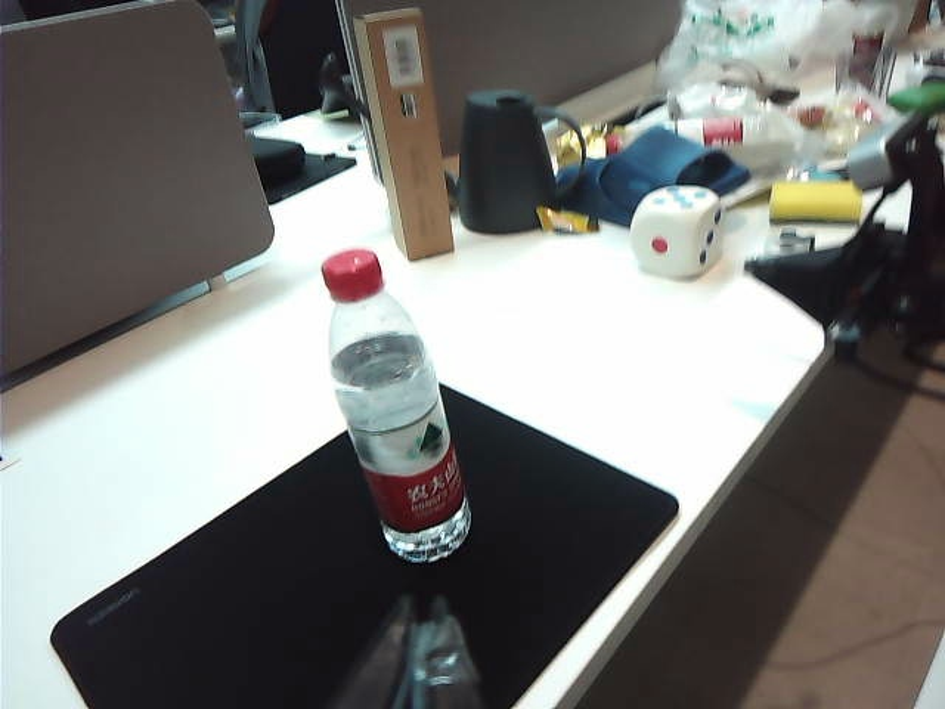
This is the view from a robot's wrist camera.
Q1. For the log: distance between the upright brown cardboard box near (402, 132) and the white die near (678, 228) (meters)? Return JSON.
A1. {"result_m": 0.347}

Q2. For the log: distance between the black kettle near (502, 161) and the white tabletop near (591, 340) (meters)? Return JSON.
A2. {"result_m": 0.329}

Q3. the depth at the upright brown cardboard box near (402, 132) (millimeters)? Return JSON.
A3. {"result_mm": 812}

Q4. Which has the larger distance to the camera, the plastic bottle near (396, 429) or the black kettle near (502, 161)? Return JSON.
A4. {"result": "black kettle"}

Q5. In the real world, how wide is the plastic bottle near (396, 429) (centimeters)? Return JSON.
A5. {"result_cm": 5.9}

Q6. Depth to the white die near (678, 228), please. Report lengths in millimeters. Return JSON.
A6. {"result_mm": 725}

